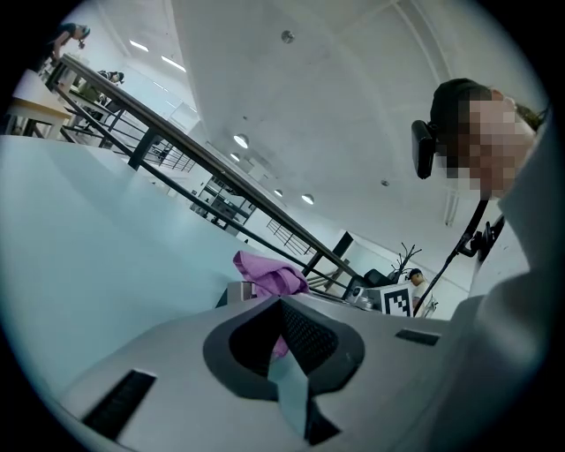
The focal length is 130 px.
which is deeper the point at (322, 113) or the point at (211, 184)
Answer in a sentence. Of the point at (322, 113) and the point at (211, 184), the more remote from the camera is the point at (211, 184).
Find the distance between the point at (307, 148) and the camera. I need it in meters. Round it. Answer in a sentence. Seen from the camera, the point at (307, 148) lies at a depth of 3.5 m.
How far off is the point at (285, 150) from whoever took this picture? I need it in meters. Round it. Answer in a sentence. Measured from the camera, the point at (285, 150) is 4.1 m away.
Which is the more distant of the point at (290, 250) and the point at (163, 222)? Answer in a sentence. Of the point at (290, 250) and the point at (163, 222), the camera is farther from the point at (290, 250).
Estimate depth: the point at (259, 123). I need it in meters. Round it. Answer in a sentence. From where the picture was taken, the point at (259, 123) is about 3.5 m away.
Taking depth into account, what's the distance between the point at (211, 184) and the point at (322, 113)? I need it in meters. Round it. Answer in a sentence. Measured point to point, the point at (211, 184) and the point at (322, 113) are 6.0 m apart.
